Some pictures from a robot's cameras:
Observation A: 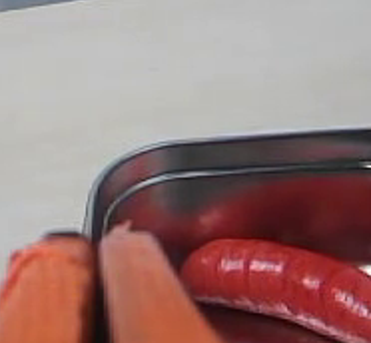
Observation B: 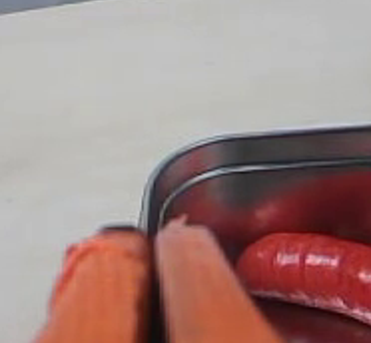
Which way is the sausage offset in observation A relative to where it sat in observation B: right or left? Left.
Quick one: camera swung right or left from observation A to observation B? Left.
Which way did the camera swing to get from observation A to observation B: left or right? Left.
